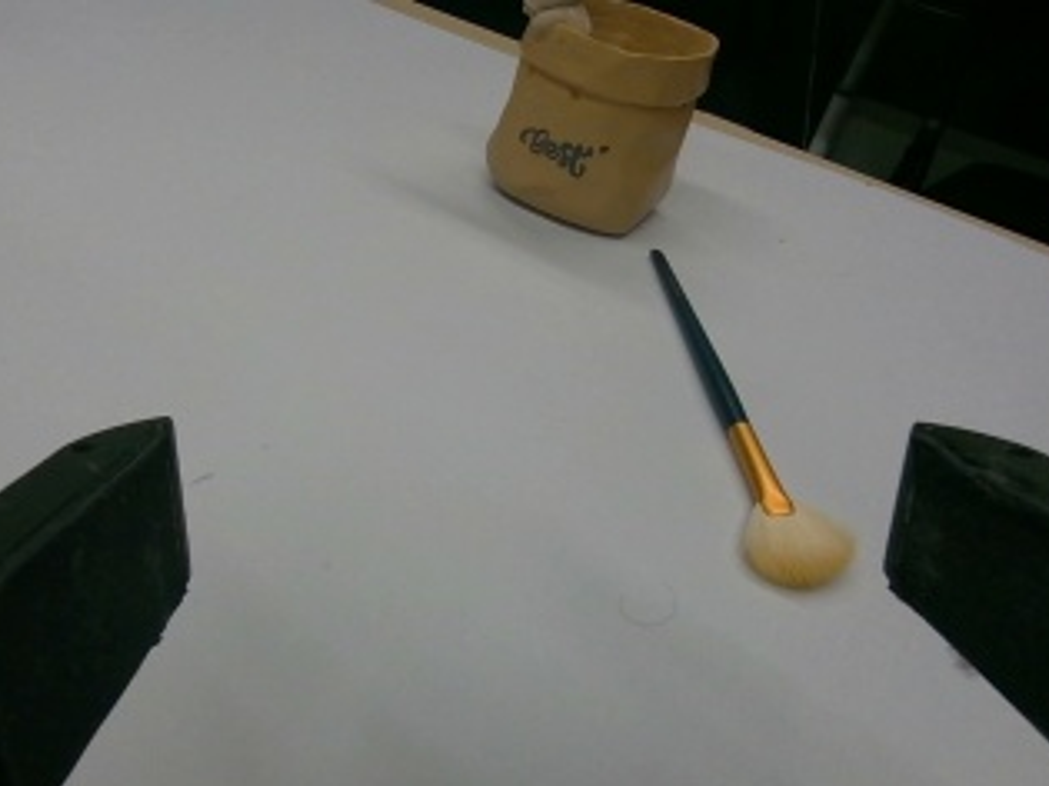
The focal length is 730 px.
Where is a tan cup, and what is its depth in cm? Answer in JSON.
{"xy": [611, 81], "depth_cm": 27.3}
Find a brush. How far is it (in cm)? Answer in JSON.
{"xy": [797, 547], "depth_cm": 19.4}
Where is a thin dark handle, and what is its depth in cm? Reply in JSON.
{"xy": [724, 401], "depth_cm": 23.5}
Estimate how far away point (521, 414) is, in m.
0.223
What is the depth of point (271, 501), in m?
0.185
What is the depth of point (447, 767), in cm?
14.3
